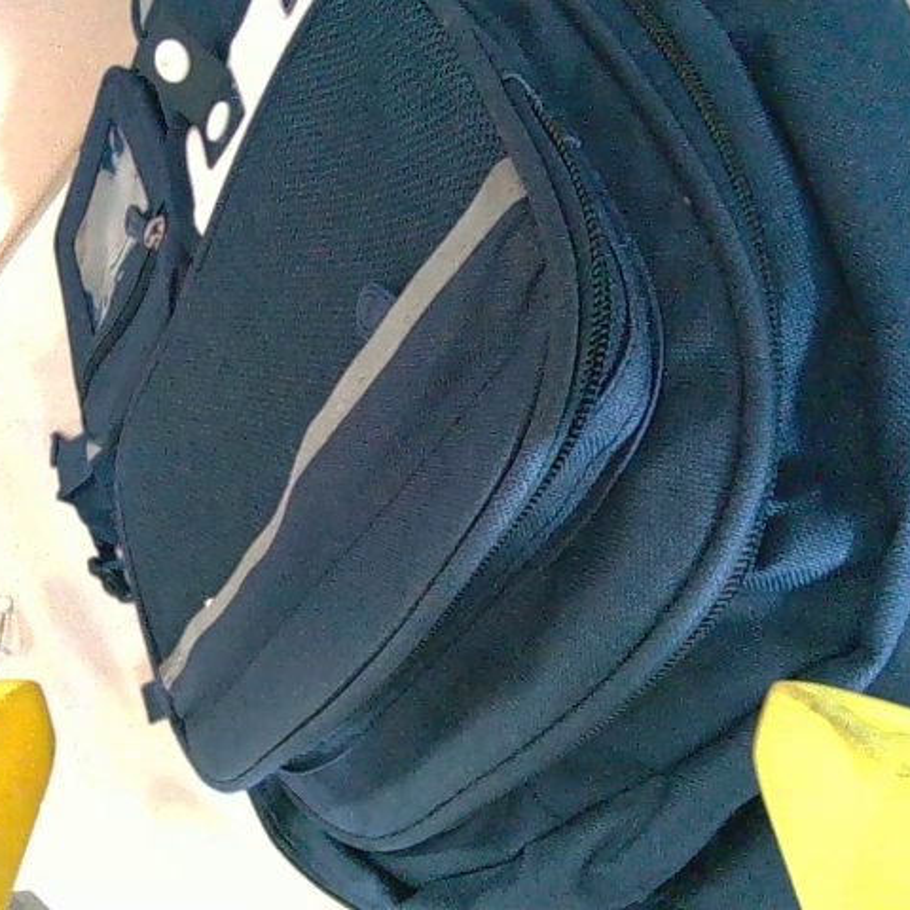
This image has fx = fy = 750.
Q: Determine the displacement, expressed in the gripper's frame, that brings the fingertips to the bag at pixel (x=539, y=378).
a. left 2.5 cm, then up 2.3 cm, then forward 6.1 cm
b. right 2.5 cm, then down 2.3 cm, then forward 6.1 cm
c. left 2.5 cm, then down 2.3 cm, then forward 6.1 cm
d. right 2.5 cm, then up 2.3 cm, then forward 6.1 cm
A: d.
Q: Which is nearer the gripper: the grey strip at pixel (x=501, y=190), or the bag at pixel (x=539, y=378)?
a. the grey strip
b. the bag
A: b.
